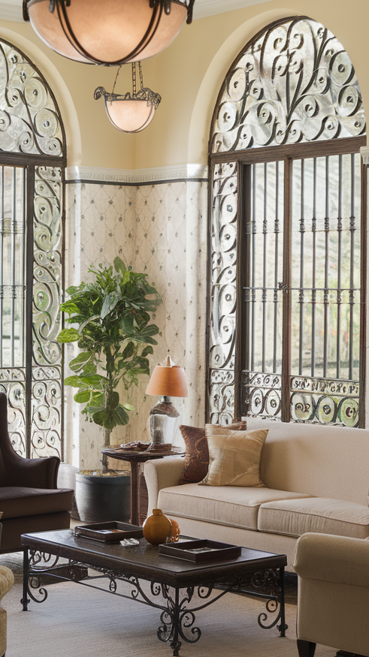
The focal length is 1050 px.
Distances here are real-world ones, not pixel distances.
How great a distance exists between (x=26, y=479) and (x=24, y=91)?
3639mm

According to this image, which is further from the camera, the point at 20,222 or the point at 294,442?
the point at 20,222

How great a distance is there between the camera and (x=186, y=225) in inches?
357

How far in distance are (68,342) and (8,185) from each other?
148 cm

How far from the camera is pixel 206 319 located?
9.07 metres

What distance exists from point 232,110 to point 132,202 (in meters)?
1.35

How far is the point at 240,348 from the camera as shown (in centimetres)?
879

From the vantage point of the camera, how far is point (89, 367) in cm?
896

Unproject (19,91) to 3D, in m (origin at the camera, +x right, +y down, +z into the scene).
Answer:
(-1.43, -2.06, 9.20)

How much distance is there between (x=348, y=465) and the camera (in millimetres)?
6562

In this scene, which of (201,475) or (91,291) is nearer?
(201,475)

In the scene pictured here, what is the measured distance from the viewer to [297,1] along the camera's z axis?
8041mm

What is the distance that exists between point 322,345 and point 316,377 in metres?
0.25

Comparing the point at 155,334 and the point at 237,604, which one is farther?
the point at 155,334

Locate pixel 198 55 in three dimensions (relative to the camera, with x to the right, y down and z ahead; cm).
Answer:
(12, -234, 900)

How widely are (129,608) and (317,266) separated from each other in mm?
3200

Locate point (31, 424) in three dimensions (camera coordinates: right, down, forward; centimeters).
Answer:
(-133, 84, 928)

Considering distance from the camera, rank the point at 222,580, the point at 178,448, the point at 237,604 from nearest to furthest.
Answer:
the point at 222,580, the point at 237,604, the point at 178,448

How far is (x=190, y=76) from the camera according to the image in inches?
358

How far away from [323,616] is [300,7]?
4.93 meters

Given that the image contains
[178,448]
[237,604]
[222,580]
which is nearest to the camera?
[222,580]

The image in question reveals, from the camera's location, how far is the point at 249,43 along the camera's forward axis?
28.6ft

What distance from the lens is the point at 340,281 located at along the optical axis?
7923 millimetres
